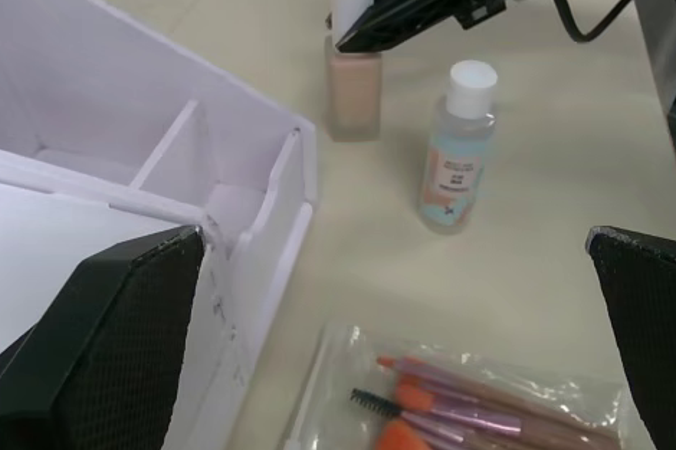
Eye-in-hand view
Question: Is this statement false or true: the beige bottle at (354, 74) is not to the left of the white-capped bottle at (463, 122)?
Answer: false

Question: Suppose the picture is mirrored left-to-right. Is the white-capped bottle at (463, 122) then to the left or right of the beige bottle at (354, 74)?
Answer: left

